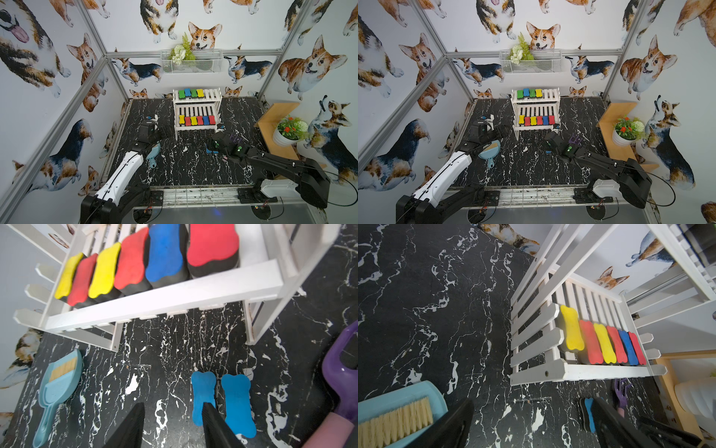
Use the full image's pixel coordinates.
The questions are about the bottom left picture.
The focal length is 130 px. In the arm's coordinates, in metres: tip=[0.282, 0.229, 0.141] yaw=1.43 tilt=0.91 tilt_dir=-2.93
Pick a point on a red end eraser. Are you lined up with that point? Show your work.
Red end eraser: pixel (213, 243)
Where the gripper would land if lowered vertically: (202, 399)
Offset right in the image ≈ 0.043 m
Offset up in the image ≈ 0.109 m
Image right, in the arm's axes = (cos(yaw), sin(yaw)) = (cos(1.43), sin(1.43)) = (0.140, 0.990)
Image up, in the arm's axes = (-sin(yaw), cos(yaw)) = (-0.990, 0.140)
Move = offset right × image right + offset up × image up = 0.043 × (0.140, 0.990) + 0.109 × (-0.990, 0.140) = (-0.102, 0.058) m
New position = tip + move = (0.282, 0.229) + (-0.102, 0.058) = (0.180, 0.287) m
Distance to move = √((-0.102)² + 0.058²) = 0.117 m
Lined up (within 0.02 m)? 0.117 ≥ 0.02, so no
